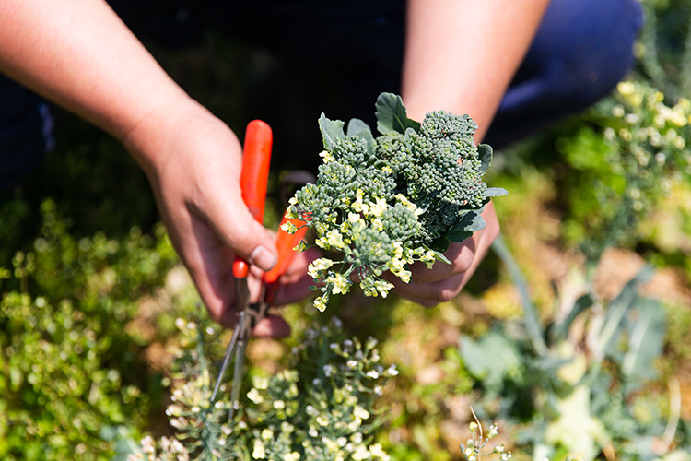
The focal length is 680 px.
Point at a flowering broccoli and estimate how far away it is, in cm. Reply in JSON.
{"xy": [391, 196], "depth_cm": 33.7}
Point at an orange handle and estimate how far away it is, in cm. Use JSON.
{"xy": [253, 177], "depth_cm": 41.1}
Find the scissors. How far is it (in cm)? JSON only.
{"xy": [241, 266], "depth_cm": 41.2}
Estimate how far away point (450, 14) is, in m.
0.44
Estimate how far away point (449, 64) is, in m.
0.43
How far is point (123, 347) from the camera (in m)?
0.54
